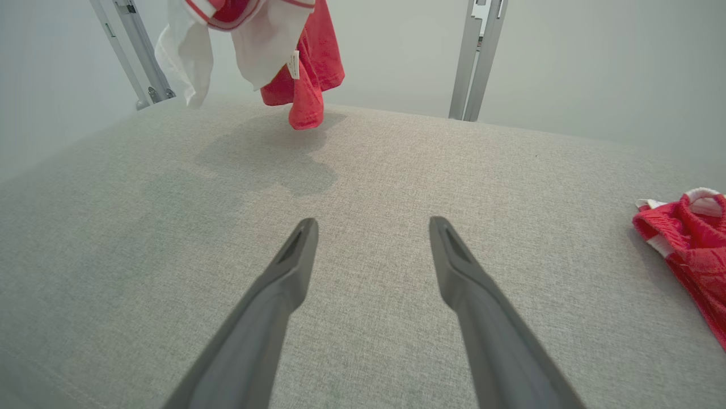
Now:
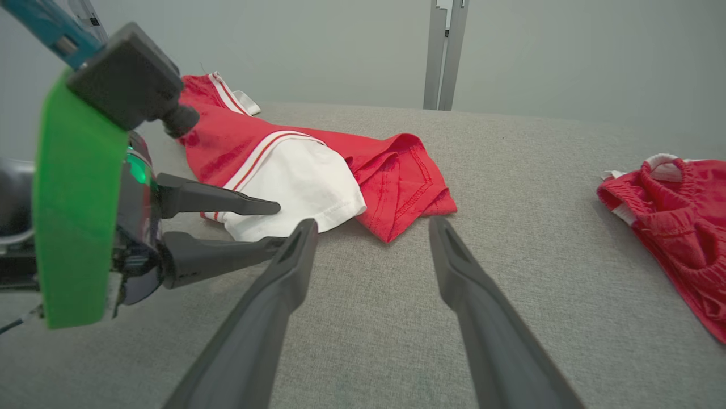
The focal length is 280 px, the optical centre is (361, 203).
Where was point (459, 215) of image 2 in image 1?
[492, 233]
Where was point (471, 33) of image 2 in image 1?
[504, 45]
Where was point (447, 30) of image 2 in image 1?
[480, 38]
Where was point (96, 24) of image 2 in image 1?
[133, 11]
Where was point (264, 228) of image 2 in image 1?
hidden
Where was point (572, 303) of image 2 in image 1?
[605, 332]
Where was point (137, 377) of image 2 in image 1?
[170, 369]
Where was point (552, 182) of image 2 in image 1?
[586, 206]
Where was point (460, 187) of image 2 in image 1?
[493, 204]
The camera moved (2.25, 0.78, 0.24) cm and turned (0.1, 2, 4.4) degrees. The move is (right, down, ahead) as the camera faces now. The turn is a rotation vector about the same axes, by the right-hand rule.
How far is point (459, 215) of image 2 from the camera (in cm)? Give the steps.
Same point in image 1: (492, 233)
Lens distortion: small
Corrected for the turn = (492, 233) rotated by (-0.1, -2, -4.4) degrees = (482, 223)
Shift in x = 482 − 459 = 23 px
Pixels from centre = 482 − 361 = 121 px
Depth = (focal length × move right − pixels from centre × move ahead) / shift = (280 × 2.25 − 121 × 0.24) / 23 = (630 − 29.04) / 23 = 600.96 / 23 = 26.1 cm
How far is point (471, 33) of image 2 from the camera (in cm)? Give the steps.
Same point in image 1: (504, 45)
Lens distortion: small
Corrected for the turn = (504, 45) rotated by (-0.1, -2, -4.4) degrees = (480, 38)
Shift in x = 480 − 471 = 9 px, too small to triangulate
Depth ≈ 61.5 cm
